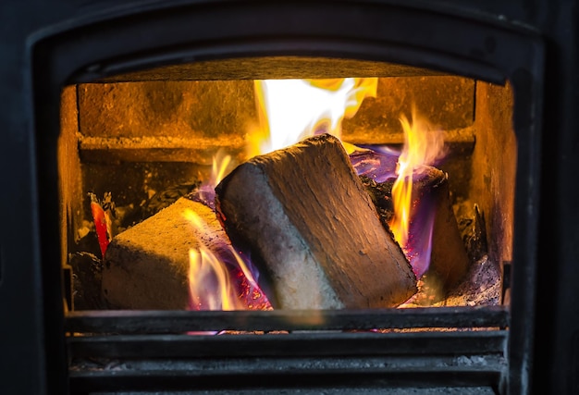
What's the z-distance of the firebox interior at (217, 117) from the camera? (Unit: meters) The firebox interior at (217, 117) sits about 1.057 m away.
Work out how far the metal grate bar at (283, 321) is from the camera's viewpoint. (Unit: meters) I'd estimate 0.793 m.
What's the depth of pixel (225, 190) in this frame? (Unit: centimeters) I'd estimate 86.8 cm.
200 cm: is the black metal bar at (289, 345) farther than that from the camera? no
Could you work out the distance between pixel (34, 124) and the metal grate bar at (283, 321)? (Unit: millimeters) It comes to 233 mm.
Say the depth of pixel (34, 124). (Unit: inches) Around 29.9 in.
